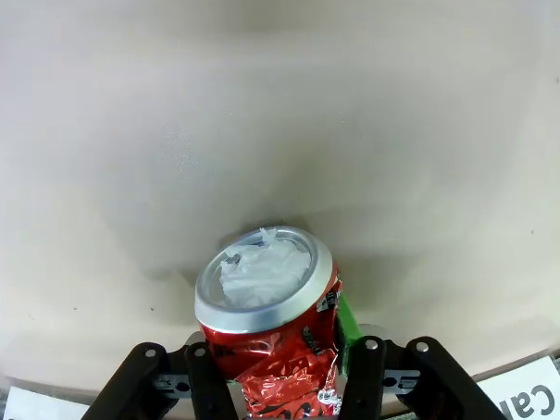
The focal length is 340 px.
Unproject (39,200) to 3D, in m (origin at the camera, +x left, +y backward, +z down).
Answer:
(0.112, -0.127, -0.006)

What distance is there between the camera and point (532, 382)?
188 mm

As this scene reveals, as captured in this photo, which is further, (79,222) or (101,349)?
(101,349)

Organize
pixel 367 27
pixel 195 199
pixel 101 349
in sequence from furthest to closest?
pixel 101 349
pixel 195 199
pixel 367 27

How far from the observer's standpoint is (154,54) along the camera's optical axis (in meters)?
0.11

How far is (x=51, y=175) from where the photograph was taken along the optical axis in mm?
124

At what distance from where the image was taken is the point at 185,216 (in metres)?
0.14

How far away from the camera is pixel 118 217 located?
0.441 ft

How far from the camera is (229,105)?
122mm

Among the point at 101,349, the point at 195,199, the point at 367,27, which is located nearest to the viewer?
the point at 367,27

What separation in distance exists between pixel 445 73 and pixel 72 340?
0.781ft

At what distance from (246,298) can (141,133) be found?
0.08 meters

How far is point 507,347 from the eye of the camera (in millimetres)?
195

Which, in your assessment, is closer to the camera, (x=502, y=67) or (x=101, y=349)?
(x=502, y=67)

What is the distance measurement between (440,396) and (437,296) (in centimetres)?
8.9

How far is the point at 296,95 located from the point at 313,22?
30mm

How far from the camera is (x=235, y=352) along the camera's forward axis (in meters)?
0.11

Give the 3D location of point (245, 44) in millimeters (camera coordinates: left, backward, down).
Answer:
(13, -114, -62)

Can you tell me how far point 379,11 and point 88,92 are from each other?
0.395 ft

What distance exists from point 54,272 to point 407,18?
202mm

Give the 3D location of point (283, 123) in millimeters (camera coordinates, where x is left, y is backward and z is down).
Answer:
(-1, -126, -33)

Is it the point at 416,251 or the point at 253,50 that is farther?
the point at 416,251

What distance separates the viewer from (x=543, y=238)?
0.524 feet
